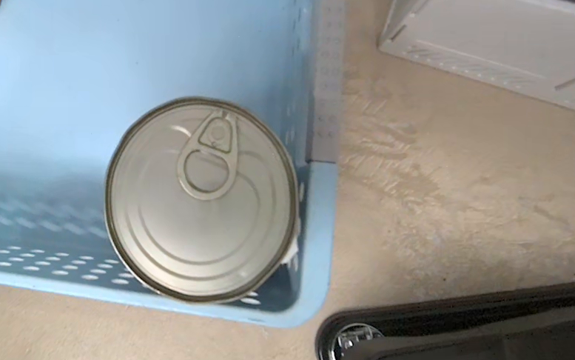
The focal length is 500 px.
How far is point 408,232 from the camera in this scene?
1.041ft

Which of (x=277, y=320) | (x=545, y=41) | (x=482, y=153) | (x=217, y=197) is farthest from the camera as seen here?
(x=482, y=153)

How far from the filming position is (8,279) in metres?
0.209

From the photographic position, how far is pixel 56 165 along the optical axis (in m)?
0.294

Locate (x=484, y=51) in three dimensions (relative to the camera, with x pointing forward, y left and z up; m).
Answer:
(0.289, -0.090, 0.061)

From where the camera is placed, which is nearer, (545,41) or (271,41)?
(545,41)

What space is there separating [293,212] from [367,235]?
0.394ft

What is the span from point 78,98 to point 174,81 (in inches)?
2.51

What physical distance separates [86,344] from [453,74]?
260 millimetres

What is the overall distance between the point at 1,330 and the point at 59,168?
103 mm

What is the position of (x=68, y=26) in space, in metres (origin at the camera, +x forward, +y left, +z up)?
(0.301, 0.141, 0.095)

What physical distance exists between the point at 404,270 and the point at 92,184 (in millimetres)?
184

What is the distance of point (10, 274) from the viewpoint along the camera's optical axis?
0.210 metres

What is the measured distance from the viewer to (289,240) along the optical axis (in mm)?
201

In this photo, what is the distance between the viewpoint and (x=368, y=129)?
1.047ft

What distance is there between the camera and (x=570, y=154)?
330 millimetres

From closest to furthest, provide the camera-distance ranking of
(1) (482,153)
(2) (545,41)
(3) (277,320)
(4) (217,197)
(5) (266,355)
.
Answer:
1. (4) (217,197)
2. (3) (277,320)
3. (2) (545,41)
4. (5) (266,355)
5. (1) (482,153)

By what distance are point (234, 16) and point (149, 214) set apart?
0.165m

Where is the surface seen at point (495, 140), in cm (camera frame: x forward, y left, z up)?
(32.6, -10.6, 2.2)

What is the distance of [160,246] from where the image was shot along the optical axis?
191 millimetres

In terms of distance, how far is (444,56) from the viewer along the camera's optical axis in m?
0.309

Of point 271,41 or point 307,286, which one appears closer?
point 307,286
